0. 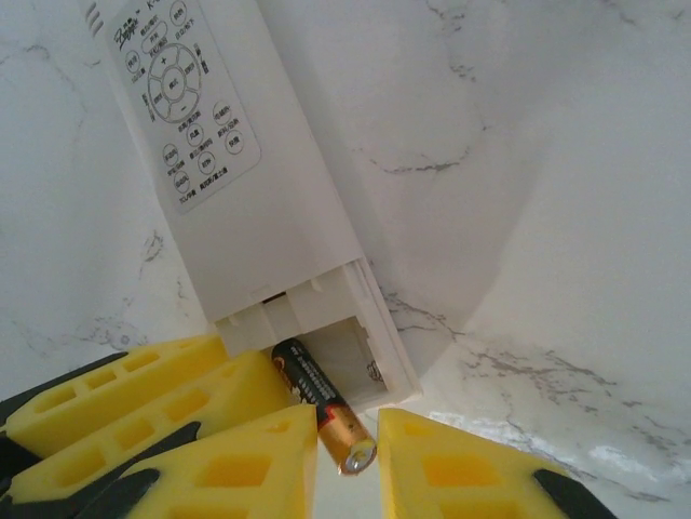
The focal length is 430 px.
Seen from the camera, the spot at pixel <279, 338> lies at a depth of 119 mm.
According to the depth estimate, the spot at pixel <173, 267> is 154 mm from the camera.
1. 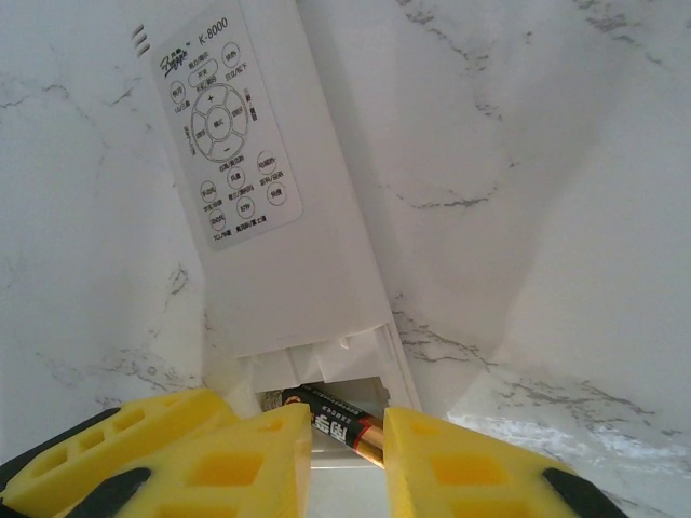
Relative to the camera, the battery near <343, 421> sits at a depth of 113 mm.
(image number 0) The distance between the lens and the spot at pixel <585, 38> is 87 mm.
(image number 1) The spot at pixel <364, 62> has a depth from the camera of 113 mm.
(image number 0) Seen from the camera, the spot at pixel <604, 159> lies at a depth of 89 mm.
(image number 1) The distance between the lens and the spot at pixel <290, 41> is 110 mm.
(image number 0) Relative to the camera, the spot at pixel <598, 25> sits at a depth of 86 mm.
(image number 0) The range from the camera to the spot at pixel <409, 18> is 103 mm.
